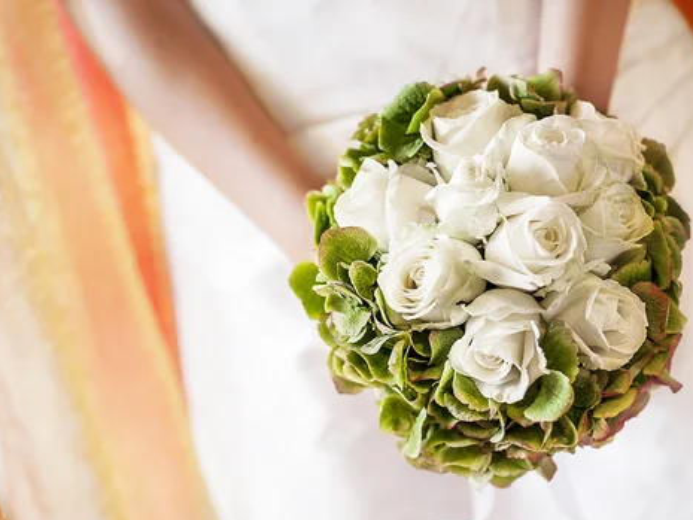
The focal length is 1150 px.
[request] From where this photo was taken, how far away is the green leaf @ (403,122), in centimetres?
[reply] 71.3 centimetres from the camera.
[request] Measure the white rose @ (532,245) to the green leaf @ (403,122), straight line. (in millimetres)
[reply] ~139 millimetres
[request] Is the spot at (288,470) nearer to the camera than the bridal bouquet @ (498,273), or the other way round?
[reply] Pretty sure it's the bridal bouquet @ (498,273).
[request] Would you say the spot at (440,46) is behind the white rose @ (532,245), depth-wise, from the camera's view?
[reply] yes
